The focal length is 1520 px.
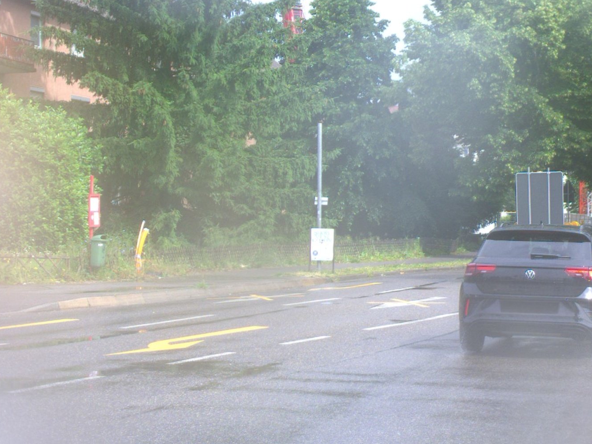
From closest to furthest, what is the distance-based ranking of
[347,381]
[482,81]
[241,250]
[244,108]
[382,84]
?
[347,381] → [241,250] → [244,108] → [482,81] → [382,84]

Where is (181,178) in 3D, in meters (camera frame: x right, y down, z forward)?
(-3.49, -1.33, 46.58)

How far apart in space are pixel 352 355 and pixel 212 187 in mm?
30197

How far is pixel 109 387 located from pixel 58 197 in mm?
30613

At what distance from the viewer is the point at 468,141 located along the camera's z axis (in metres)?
71.4

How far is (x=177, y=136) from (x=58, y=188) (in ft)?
12.8

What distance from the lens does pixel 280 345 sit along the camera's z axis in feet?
62.3

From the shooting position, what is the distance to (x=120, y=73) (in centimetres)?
4873

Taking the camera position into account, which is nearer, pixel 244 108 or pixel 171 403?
pixel 171 403

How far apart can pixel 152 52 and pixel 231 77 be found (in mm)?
3343

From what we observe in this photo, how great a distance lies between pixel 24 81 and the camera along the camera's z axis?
2105 inches

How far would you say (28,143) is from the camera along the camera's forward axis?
4376 centimetres

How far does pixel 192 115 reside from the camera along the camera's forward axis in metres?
47.1

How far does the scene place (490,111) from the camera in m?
58.8

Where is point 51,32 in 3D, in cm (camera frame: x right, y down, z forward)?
(-765, -589, 4754)

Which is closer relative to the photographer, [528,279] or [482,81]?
[528,279]

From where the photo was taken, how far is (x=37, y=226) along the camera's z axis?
143ft

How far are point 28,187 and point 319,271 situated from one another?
9.13 meters

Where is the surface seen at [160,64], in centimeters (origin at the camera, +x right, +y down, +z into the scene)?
(-439, -511, 4952)

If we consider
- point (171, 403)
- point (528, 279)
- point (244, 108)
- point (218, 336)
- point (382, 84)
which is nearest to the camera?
point (171, 403)

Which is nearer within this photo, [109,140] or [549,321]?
[549,321]

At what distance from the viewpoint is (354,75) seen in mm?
70000

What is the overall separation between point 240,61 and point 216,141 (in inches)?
136
